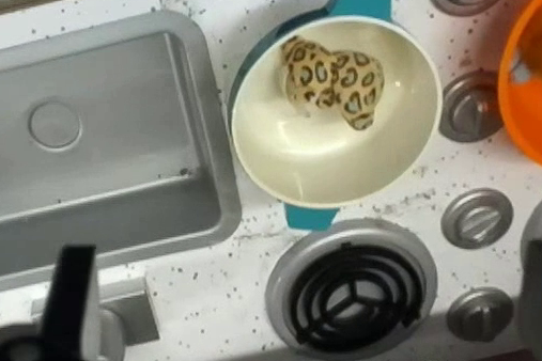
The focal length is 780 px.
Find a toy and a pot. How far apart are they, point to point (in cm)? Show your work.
Toy: at (338, 80), depth ≈ 45.0 cm
Pot: at (321, 172), depth ≈ 47.6 cm
Difference in the image plane ≈ 5.3 cm
Depth difference = 47.6 - 45.0 = 2.6 cm
Total distance = √(difference in the image plane² + depth difference²) = √(5.3² + 2.6²) = 5.9 cm
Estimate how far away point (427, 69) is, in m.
0.43
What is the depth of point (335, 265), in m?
0.58
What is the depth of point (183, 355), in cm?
63.4
